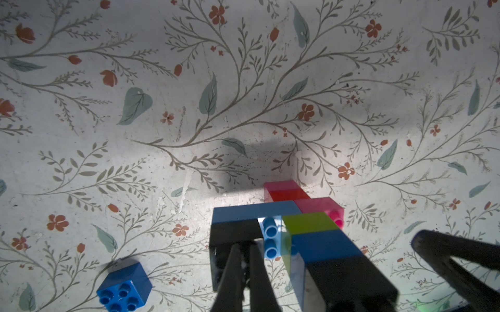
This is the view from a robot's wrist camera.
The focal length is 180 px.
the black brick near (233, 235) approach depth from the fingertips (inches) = 0.3
